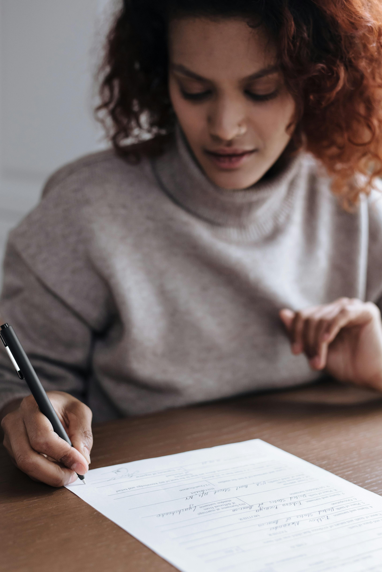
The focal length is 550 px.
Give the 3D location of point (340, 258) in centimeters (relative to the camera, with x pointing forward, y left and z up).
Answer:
(105, -28, 5)

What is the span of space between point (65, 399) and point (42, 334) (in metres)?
0.23

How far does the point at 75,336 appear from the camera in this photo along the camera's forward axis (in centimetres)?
88

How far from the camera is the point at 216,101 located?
30.5 inches

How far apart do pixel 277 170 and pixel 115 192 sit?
29cm

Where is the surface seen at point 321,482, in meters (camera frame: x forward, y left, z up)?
(0.55, -0.13, -0.20)

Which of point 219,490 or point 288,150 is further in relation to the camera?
point 288,150

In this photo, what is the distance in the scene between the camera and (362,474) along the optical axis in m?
0.58

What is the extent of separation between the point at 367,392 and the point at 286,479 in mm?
382

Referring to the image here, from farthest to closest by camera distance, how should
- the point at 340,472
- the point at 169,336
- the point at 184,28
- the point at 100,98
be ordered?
the point at 100,98
the point at 169,336
the point at 184,28
the point at 340,472

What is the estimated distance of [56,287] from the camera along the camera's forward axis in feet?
2.80

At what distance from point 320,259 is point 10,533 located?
0.73 m

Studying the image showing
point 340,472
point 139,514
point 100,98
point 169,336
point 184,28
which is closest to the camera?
point 139,514

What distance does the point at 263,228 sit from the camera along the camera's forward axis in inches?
38.7

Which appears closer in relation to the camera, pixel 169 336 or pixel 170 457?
pixel 170 457

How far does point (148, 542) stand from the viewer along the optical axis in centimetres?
44

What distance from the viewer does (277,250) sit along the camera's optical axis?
0.98 meters

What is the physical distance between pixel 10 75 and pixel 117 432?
1.61 metres

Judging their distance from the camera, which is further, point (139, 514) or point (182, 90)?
point (182, 90)

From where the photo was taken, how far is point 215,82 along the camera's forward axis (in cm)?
75

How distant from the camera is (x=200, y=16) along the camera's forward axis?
744 millimetres

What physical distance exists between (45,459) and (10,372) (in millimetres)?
303

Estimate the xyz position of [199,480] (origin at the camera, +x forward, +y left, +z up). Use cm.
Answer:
(55, -1, -19)
